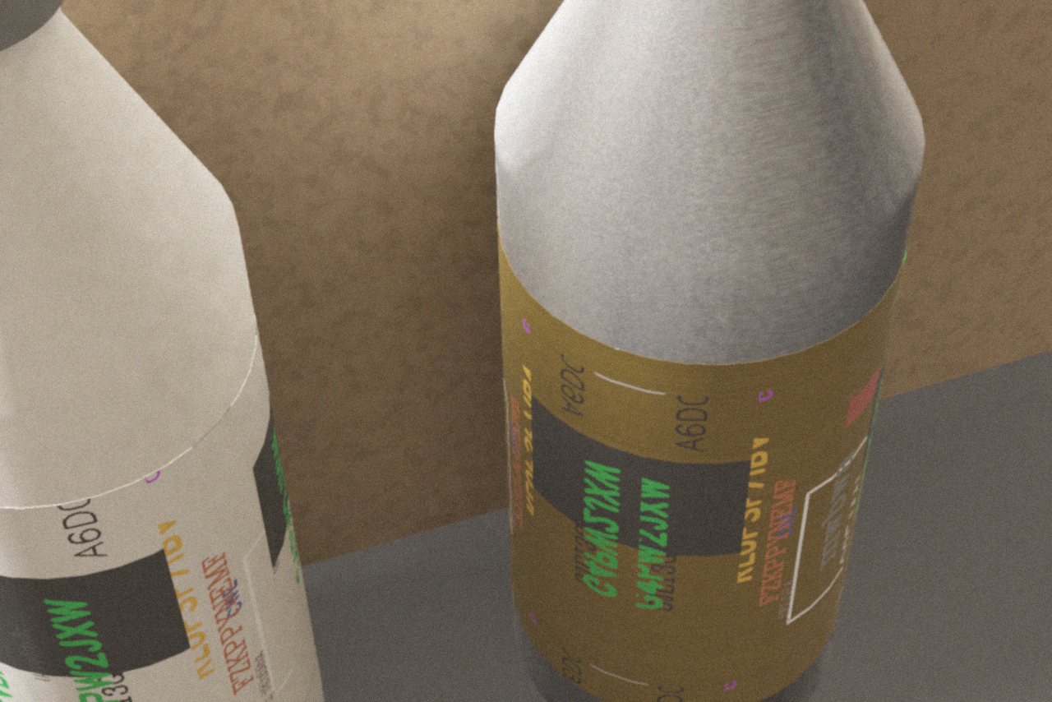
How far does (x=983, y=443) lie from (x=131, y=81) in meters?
0.216

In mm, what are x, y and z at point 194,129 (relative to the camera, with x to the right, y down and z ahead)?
(-55, -37, 296)

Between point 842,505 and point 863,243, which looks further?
point 842,505

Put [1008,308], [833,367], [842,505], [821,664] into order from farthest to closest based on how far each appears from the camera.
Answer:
[1008,308] → [821,664] → [842,505] → [833,367]

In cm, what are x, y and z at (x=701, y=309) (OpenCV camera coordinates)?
(2.6, -0.6, 26.2)

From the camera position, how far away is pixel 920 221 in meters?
0.377

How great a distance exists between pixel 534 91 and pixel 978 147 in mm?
134

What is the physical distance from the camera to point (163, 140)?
0.248 meters

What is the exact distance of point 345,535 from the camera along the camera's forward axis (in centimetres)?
38.4

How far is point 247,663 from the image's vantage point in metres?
0.300

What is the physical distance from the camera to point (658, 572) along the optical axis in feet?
1.017

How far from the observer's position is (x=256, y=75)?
0.961 feet

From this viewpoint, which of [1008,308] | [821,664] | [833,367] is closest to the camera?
[833,367]

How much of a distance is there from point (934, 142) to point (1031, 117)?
0.022 m

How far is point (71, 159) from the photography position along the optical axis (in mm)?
230

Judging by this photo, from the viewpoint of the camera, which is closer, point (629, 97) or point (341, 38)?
point (629, 97)

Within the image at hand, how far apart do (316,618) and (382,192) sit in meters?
0.104

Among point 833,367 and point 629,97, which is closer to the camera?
point 629,97

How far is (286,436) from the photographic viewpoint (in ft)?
1.169

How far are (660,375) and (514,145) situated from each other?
0.041 m

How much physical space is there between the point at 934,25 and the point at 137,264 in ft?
0.556

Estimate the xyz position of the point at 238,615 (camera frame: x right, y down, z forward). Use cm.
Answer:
(-4.6, 4.3, 29.1)

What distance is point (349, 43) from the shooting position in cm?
29.5
